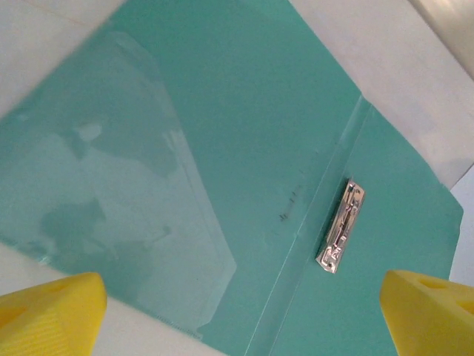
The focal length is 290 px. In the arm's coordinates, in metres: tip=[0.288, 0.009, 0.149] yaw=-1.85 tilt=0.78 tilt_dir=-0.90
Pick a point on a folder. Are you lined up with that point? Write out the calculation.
Folder: pixel (244, 133)
Spot straight below the gripper: (148, 253)
Error right in the image ~ 0.079 m
Error up in the image ~ 0.100 m
Image right, in the arm's axes = (cos(yaw), sin(yaw)) = (cos(-1.85), sin(-1.85)) = (-0.276, -0.961)
Image up, in the arm's axes = (-sin(yaw), cos(yaw)) = (0.961, -0.276)
Move = error right * image right + error up * image up = 0.079 * (-0.276, -0.961) + 0.100 * (0.961, -0.276) = (0.074, -0.104) m
Target = tip + move = (0.288, 0.009) + (0.074, -0.104) = (0.362, -0.095) m
Length of the move = sqrt(0.074**2 + (-0.104)**2) = 0.128 m
Lined up (within 0.02 m)? 0.128 >= 0.02, so no
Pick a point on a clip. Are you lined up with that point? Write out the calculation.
Clip: pixel (341, 236)
Spot straight below the gripper: (148, 253)
Error right in the image ~ 0.187 m
Error up in the image ~ 0.008 m
Image right, in the arm's axes = (cos(yaw), sin(yaw)) = (cos(-1.85), sin(-1.85)) = (-0.276, -0.961)
Image up, in the arm's axes = (-sin(yaw), cos(yaw)) = (0.961, -0.276)
Move = error right * image right + error up * image up = 0.187 * (-0.276, -0.961) + 0.008 * (0.961, -0.276) = (-0.044, -0.182) m
Target = tip + move = (0.288, 0.009) + (-0.044, -0.182) = (0.244, -0.173) m
Length of the move = sqrt((-0.044)**2 + (-0.182)**2) = 0.187 m
Lined up (within 0.02 m)? 0.187 >= 0.02, so no
